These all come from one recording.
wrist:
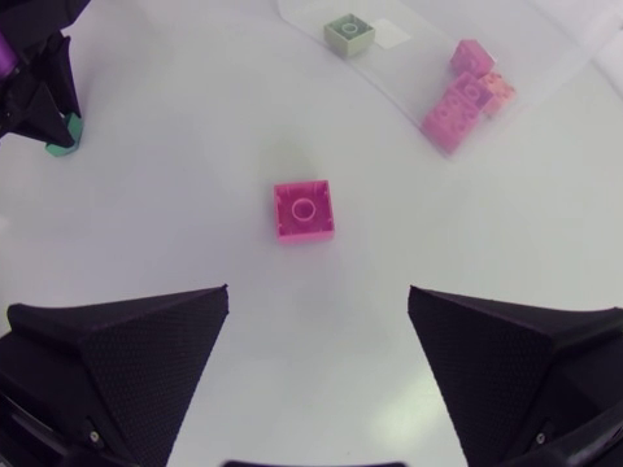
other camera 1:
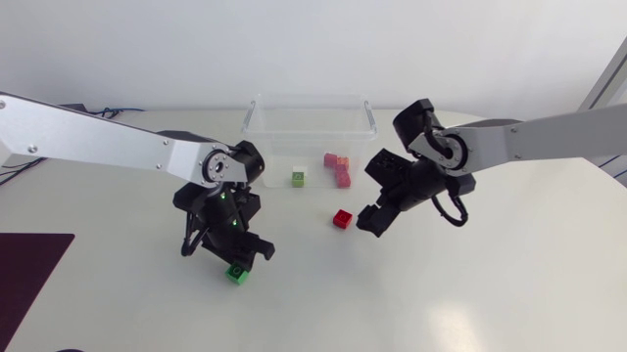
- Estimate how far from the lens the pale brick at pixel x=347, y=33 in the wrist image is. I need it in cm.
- 20.2 cm
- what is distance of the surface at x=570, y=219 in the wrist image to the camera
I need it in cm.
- 18.7 cm
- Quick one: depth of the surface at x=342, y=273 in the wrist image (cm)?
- 17.9 cm
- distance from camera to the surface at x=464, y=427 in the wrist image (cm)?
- 6.2 cm
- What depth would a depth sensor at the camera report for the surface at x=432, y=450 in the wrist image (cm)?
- 14.8 cm
